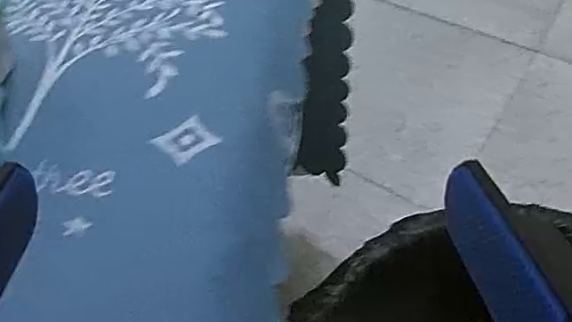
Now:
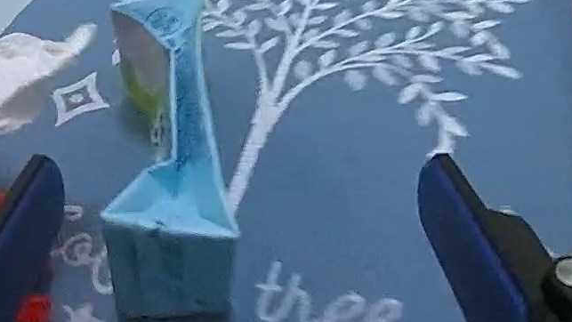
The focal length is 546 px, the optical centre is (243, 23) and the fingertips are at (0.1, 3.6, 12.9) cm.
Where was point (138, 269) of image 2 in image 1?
out of view
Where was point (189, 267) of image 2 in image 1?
out of view
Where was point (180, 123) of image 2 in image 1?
out of view
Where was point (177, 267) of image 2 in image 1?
out of view
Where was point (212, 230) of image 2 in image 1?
out of view
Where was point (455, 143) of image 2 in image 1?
[167, 81]
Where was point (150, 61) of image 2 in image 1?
out of view
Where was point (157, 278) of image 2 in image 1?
out of view
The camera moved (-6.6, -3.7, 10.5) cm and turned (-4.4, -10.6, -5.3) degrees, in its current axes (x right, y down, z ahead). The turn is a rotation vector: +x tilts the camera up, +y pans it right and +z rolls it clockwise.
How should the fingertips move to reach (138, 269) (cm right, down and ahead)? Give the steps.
Match in image 1: out of view, so can't triangulate
Estimated depth ≈ 13.4 cm
Right of the camera ≈ -2.8 cm
Down from the camera ≈ 6.6 cm
Offset = (right, down, depth) - fingertips = (-2.8, 6.6, 13.4) - (0.1, 3.6, 12.9) = (-2.9, 3.0, 0.5) cm
Between the fingers? no
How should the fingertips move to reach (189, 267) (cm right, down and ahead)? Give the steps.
Match in image 1: out of view, so can't triangulate
Estimated depth ≈ 13.2 cm
Right of the camera ≈ -1.4 cm
Down from the camera ≈ 6.4 cm
Offset = (right, down, depth) - fingertips = (-1.4, 6.4, 13.2) - (0.1, 3.6, 12.9) = (-1.5, 2.8, 0.3) cm
Between the fingers? no
